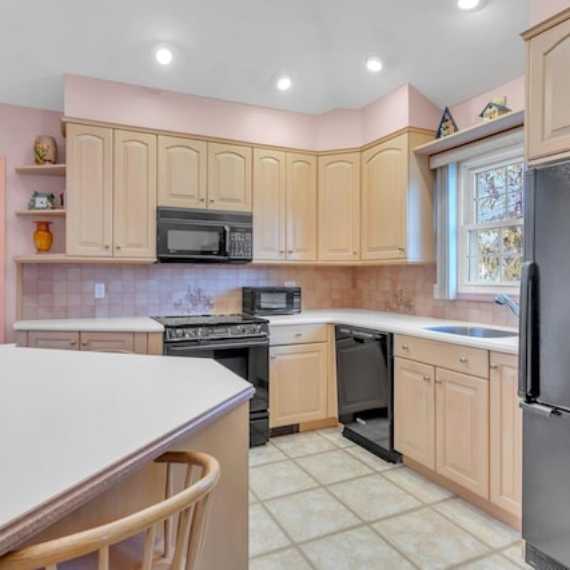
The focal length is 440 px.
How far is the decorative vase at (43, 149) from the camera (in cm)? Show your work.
Endpoints: (45, 134), (45, 164)
Real size ≈ 21.4 cm
Size in pixels = 164 - 134 = 30 px
Depth = focal length × real size / size in pixels = 440 × 21.4 / 30 = 313.9 cm
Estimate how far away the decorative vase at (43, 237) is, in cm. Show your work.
Endpoints: (43, 221), (43, 253)
Real size ≈ 23.0 cm
Size in pixels = 253 - 221 = 32 px
Depth = focal length × real size / size in pixels = 440 × 23.0 / 32 = 316.2 cm
